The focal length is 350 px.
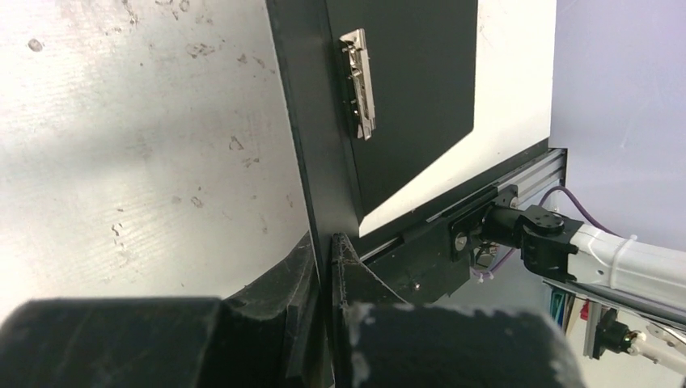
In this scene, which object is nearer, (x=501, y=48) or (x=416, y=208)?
(x=416, y=208)

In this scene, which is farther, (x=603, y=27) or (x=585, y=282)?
(x=603, y=27)

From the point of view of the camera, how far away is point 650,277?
0.389 m

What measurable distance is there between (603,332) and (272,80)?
151.3 centimetres

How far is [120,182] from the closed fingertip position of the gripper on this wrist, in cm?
19.5

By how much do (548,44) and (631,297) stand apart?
1.453 feet

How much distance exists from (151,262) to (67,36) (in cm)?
16.9

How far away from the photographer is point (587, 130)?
68.4 cm

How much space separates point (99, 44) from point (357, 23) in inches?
8.45

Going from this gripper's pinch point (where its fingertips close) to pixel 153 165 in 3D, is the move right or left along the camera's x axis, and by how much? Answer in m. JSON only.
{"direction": "left", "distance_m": 0.141}

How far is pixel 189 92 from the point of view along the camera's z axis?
276 millimetres

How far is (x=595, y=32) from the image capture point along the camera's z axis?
0.616m

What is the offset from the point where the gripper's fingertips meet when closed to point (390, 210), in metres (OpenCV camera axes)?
(0.068, -0.001, 0.296)

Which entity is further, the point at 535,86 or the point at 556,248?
the point at 535,86

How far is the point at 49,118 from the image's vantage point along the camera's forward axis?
0.745ft

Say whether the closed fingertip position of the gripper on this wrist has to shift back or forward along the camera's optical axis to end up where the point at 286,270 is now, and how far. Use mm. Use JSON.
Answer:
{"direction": "back", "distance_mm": 52}

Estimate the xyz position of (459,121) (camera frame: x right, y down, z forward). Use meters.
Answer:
(0.170, -0.110, 0.498)

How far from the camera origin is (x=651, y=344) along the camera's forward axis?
122.0cm

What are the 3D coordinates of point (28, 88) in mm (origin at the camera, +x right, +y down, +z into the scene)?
(-197, -69, 219)

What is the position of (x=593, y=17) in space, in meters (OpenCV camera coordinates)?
(0.446, -0.320, 0.611)

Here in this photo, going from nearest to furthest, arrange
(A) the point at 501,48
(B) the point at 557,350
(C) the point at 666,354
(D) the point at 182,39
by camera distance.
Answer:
1. (B) the point at 557,350
2. (D) the point at 182,39
3. (A) the point at 501,48
4. (C) the point at 666,354

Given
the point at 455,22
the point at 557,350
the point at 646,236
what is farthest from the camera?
the point at 646,236

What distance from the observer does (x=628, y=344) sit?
4.062ft

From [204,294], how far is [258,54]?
219 millimetres

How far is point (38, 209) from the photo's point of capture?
233 mm

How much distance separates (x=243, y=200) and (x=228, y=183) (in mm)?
21

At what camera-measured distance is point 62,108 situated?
23.0 centimetres
